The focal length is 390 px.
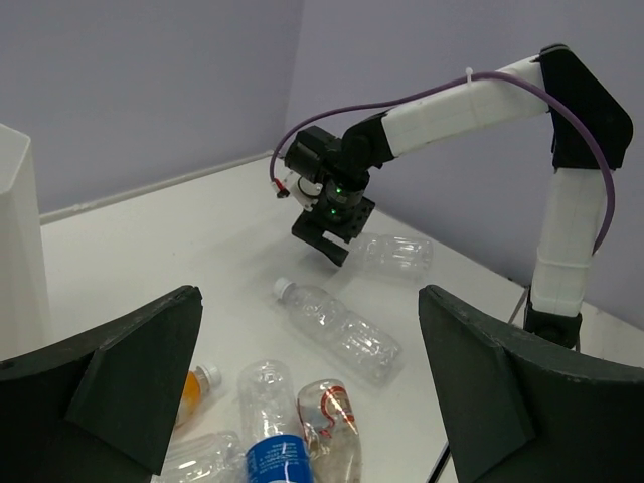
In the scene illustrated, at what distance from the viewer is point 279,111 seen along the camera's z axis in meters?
1.04

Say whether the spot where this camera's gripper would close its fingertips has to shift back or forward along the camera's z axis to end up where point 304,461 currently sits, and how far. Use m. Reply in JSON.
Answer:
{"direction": "forward", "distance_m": 0.228}

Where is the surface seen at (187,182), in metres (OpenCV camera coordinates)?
(-0.300, -0.141, 0.858)

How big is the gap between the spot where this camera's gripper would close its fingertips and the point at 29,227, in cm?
27.7

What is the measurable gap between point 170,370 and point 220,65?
2.746 feet

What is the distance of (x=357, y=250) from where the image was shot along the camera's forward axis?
2.483ft

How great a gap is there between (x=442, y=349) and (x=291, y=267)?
0.58 metres

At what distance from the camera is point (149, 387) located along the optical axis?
10.4 centimetres

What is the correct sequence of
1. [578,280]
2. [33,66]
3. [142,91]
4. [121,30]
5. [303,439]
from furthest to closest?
[142,91]
[121,30]
[33,66]
[578,280]
[303,439]

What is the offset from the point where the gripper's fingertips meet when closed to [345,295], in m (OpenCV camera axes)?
(0.040, 0.064, 0.512)

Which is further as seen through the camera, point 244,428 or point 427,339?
point 244,428

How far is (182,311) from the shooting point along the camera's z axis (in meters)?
0.13

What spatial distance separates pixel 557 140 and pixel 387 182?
557 millimetres

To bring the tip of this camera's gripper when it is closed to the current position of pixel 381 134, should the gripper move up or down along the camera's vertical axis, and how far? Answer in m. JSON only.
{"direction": "up", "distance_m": 0.156}

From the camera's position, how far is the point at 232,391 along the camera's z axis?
0.48m

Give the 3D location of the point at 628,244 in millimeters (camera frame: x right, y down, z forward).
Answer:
(542, -6, 695)

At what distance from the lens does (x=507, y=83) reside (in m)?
0.41

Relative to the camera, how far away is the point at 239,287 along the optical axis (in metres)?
0.63

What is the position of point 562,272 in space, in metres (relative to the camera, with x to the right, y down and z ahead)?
(0.287, 0.030, 0.470)

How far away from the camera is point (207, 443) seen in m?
0.39

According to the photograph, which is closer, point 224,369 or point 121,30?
point 224,369

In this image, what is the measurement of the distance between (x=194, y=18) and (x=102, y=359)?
31.68 inches

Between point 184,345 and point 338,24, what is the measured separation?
36.23 inches

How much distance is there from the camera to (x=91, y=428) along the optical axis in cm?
7.8

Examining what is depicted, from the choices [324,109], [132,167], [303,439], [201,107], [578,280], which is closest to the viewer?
[303,439]

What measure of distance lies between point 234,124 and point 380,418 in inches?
28.88

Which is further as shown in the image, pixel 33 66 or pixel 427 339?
pixel 33 66
